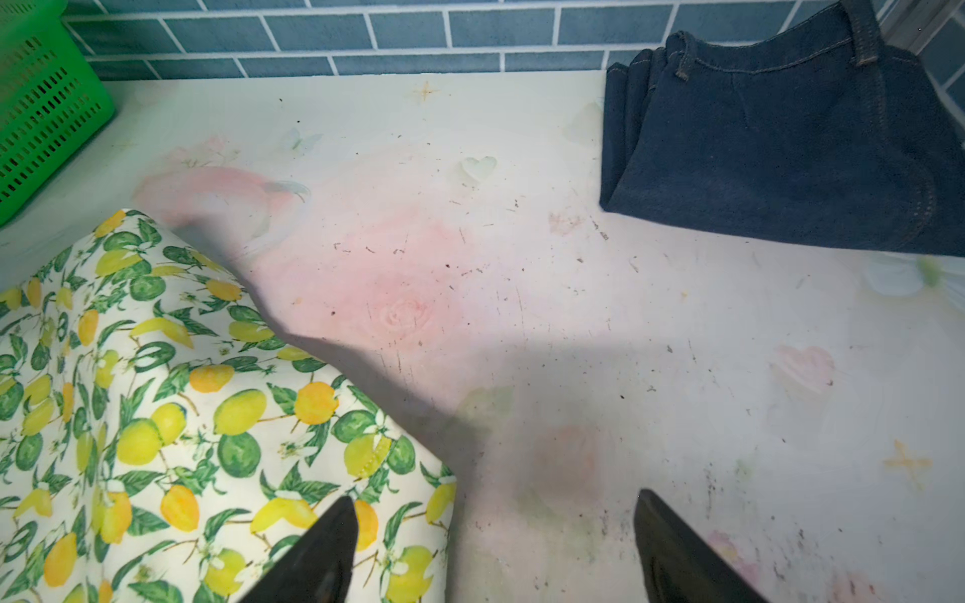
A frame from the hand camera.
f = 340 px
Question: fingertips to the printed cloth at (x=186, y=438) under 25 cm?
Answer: Yep.

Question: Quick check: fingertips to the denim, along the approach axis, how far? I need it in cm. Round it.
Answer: 24 cm.

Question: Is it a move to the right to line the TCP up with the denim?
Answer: Yep.

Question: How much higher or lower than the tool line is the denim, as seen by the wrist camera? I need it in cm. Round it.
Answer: Up 8 cm.

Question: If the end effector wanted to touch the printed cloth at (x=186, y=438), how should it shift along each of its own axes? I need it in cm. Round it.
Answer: Left 16 cm, down 5 cm and forward 7 cm.

